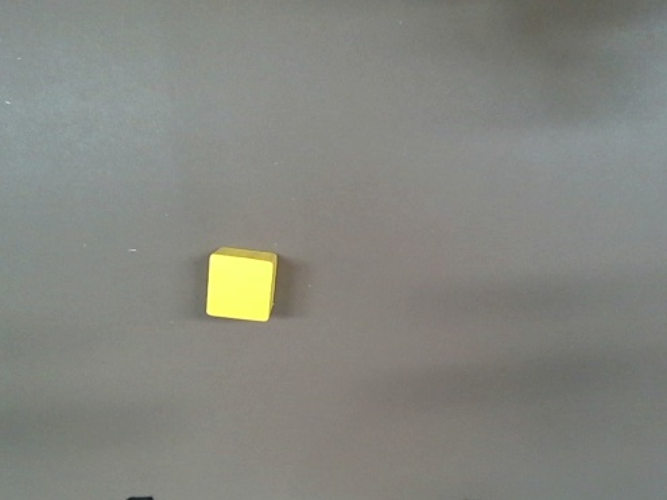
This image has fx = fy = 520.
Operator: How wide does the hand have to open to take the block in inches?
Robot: 2.1 in.
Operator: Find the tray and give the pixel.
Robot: I can't tell, because I don't see any tray.
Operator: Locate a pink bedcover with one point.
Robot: I can't spot any pink bedcover.
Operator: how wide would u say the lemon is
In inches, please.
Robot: I'd need a view that shows the lemon, and this one doesn't.
